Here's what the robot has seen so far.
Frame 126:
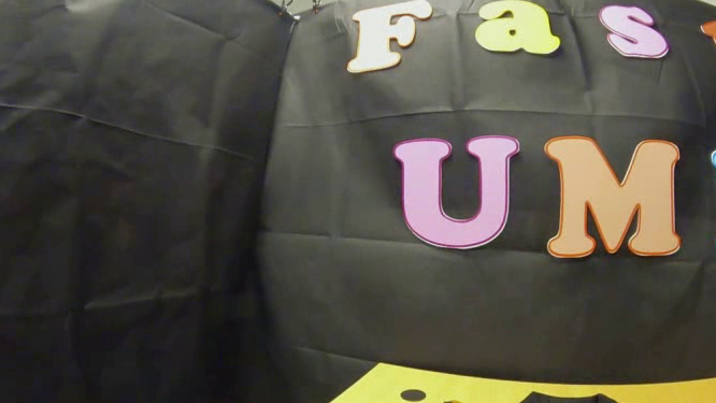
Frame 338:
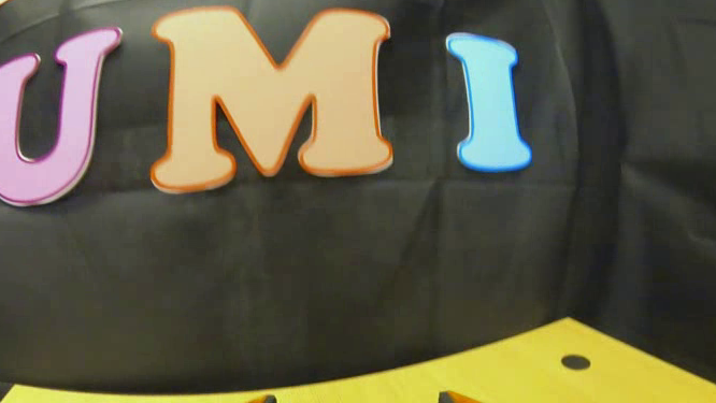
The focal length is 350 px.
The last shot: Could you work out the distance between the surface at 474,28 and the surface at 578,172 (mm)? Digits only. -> 360
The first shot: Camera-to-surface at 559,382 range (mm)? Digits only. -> 583
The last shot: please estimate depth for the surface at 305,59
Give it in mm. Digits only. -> 432
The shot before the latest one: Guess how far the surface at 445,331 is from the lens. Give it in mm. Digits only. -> 742
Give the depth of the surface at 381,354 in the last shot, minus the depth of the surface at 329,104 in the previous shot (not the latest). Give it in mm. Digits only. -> -571
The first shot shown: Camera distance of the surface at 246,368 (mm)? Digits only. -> 791
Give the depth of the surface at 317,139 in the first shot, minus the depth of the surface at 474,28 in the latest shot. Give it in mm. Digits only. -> 521
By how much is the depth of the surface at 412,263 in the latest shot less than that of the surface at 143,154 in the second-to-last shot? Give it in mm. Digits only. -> 152
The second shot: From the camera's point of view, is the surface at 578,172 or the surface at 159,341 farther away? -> surface at 578,172
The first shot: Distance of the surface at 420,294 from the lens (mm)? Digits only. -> 784
